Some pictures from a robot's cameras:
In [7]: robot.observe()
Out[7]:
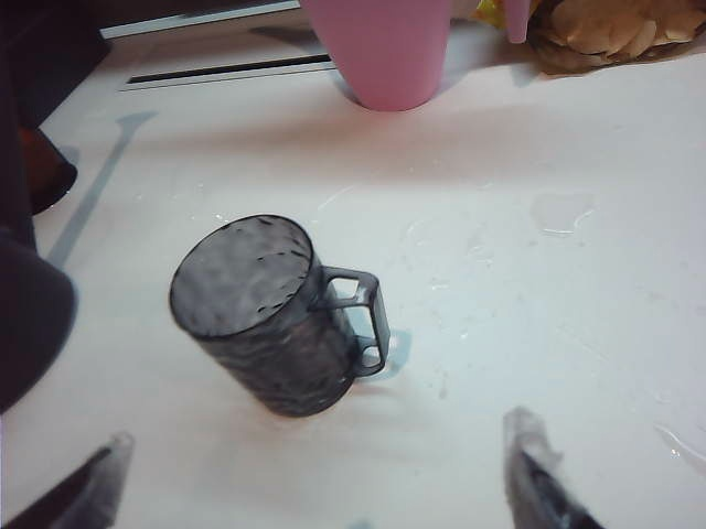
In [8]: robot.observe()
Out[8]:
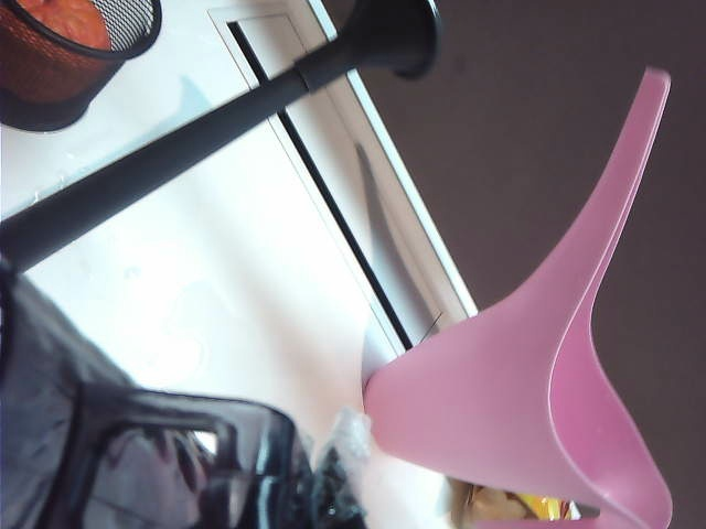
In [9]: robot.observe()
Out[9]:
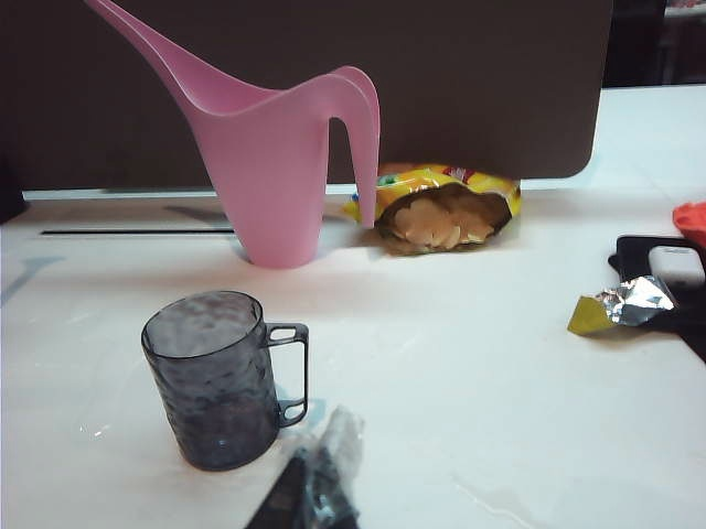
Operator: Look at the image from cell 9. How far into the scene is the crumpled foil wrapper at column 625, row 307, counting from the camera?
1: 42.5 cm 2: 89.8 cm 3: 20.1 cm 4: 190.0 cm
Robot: 1
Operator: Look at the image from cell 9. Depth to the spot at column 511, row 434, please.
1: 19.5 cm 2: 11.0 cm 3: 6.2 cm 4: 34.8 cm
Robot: 4
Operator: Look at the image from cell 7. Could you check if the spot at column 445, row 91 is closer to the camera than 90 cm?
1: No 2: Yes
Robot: 2
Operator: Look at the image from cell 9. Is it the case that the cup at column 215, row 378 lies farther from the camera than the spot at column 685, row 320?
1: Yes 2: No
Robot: 2
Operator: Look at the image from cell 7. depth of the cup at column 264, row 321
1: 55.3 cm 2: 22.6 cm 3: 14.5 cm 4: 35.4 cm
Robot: 2
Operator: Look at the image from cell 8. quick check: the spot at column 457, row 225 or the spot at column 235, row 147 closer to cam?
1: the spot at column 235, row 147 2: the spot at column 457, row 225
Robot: 1
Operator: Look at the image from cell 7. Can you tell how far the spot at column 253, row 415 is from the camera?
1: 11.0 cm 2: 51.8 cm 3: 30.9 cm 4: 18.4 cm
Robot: 3
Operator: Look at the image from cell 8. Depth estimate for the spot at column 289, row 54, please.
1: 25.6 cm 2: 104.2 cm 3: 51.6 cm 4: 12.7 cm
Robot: 3
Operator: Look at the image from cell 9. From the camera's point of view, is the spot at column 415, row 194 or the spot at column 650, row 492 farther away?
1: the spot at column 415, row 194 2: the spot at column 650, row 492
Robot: 1
